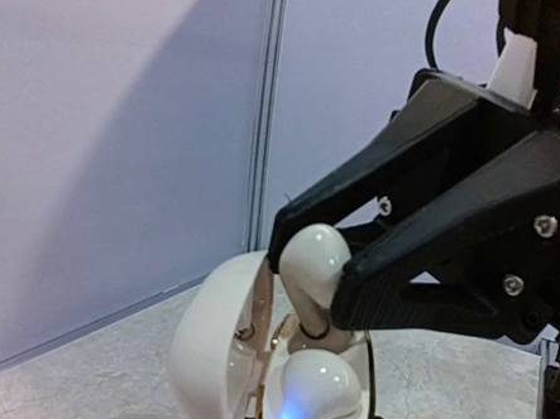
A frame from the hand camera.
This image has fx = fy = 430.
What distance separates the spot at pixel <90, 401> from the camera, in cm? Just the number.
51.5
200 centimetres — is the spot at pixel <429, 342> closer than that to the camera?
Yep
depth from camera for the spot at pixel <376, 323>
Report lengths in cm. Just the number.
9.1
